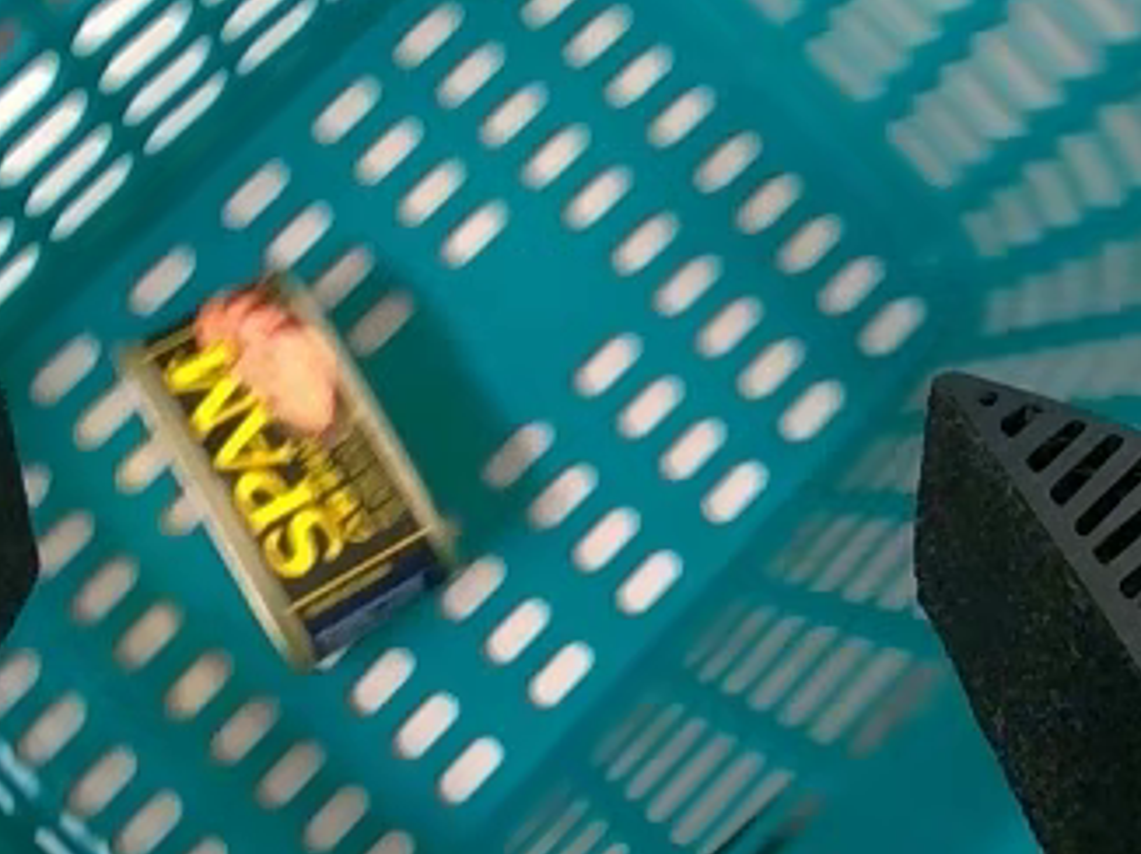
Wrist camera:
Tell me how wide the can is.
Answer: ~50 millimetres
